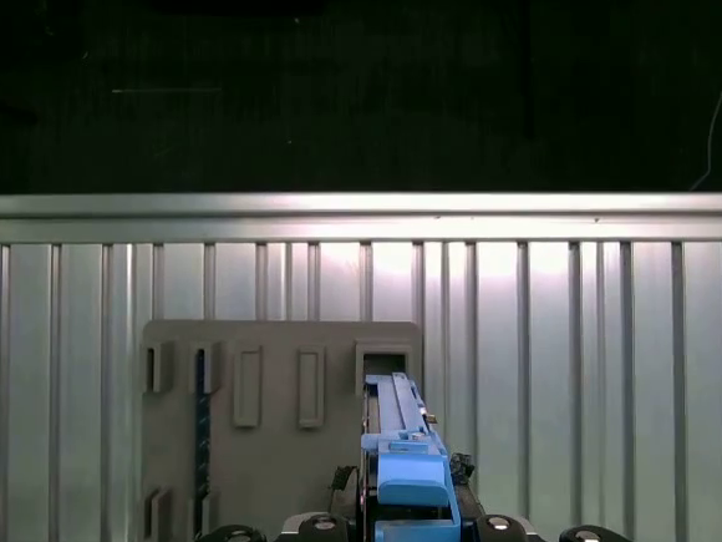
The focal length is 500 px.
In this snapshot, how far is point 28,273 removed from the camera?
378 millimetres

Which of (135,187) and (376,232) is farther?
(135,187)

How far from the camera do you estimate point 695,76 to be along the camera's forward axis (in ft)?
3.933

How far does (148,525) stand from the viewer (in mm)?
340

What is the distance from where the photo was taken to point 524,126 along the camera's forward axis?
1.195 metres

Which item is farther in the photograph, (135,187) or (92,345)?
(135,187)

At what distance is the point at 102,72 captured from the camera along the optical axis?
1215 millimetres

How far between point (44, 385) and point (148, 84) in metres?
1.037

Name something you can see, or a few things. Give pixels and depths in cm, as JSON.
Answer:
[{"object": "fixture", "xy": [285, 476], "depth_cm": 35.9}]

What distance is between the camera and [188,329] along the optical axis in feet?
1.199

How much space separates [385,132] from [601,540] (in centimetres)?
116.5

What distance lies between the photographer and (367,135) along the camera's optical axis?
1.203 m

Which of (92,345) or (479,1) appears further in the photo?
(479,1)

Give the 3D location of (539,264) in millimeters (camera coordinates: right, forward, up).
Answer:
(136, 373, 5)

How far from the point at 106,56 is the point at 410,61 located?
29.20 inches

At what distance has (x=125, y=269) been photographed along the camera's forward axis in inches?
14.80

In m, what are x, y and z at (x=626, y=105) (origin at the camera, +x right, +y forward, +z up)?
(0.650, 1.195, 0.405)

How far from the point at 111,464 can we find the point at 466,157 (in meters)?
1.029
